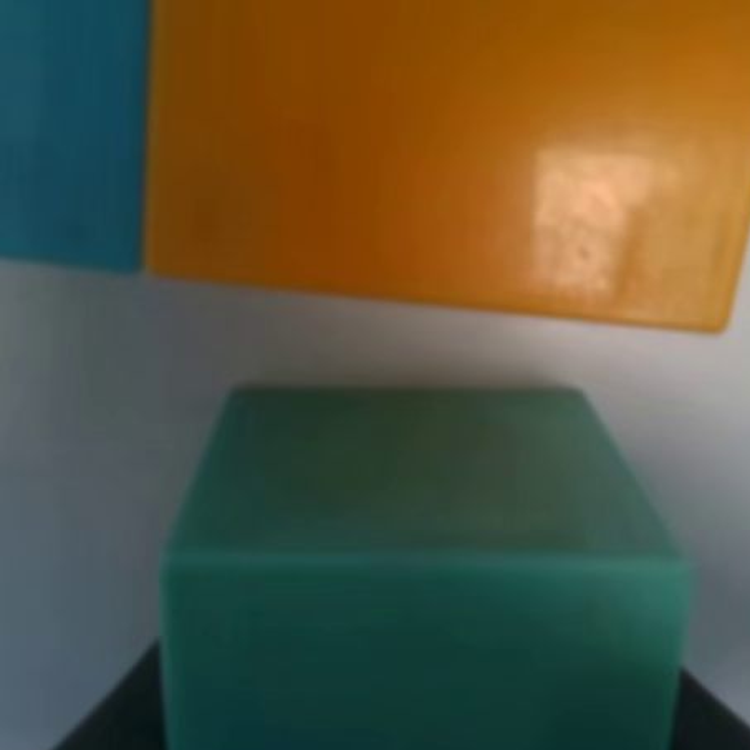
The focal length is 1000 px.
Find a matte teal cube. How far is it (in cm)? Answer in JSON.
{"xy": [421, 580], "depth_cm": 7.6}
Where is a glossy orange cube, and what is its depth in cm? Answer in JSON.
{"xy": [454, 149], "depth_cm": 7.0}
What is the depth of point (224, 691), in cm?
7.9
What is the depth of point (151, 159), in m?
0.070
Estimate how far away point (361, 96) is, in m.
0.069
